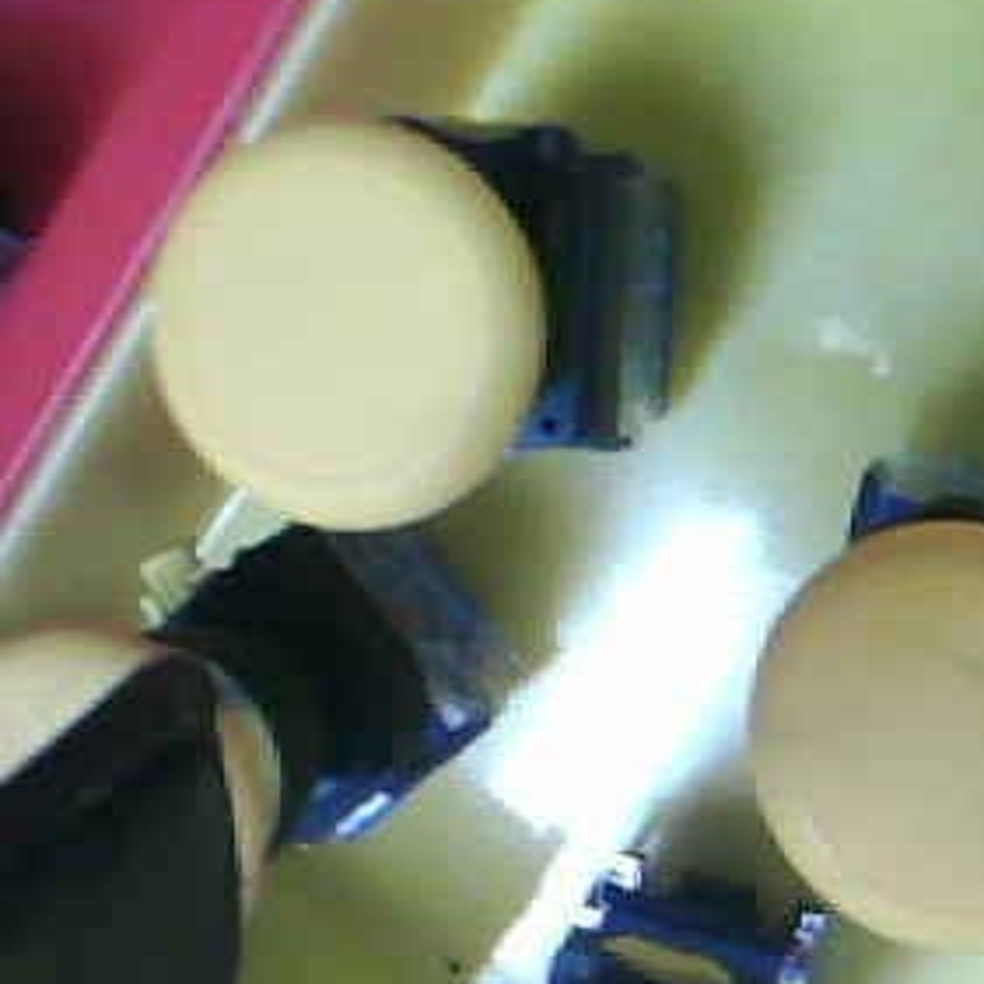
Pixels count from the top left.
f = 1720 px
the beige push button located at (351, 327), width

approximately 3.8 centimeters

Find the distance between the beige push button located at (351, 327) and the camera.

approximately 15.9 centimeters

